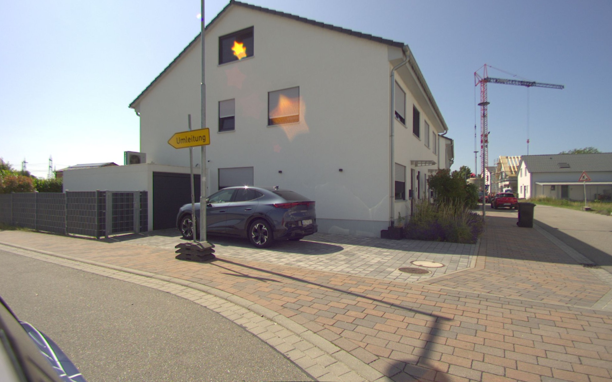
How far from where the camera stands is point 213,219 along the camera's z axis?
8934 mm

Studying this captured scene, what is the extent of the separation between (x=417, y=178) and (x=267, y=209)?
902 centimetres

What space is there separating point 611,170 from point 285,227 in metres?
62.6

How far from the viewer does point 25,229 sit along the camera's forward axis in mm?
12221

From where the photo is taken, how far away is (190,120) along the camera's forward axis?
14.5 metres

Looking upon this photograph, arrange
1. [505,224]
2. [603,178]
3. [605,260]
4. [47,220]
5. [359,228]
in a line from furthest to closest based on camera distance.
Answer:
[603,178], [505,224], [47,220], [359,228], [605,260]

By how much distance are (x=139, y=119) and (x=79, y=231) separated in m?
7.71

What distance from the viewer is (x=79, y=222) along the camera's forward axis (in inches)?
414

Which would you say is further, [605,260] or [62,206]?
[62,206]

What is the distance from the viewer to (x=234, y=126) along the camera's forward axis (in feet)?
43.8

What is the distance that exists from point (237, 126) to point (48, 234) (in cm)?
773

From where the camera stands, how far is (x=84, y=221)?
10.2 metres

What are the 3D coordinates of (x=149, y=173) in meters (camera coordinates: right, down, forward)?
(-5.45, -0.58, 11.39)

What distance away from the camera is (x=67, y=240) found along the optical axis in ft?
31.6

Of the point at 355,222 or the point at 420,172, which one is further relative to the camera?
the point at 420,172

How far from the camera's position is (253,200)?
8.38 metres

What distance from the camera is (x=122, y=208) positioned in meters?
10.6

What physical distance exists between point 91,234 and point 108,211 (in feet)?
2.62

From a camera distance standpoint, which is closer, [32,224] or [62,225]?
[62,225]

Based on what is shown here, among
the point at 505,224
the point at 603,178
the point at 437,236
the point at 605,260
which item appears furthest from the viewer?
the point at 603,178

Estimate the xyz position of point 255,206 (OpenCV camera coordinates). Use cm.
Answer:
(-120, 42, 825)

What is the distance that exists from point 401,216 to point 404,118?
3.93 m

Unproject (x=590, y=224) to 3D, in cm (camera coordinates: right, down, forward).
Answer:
(1287, 151, 1415)
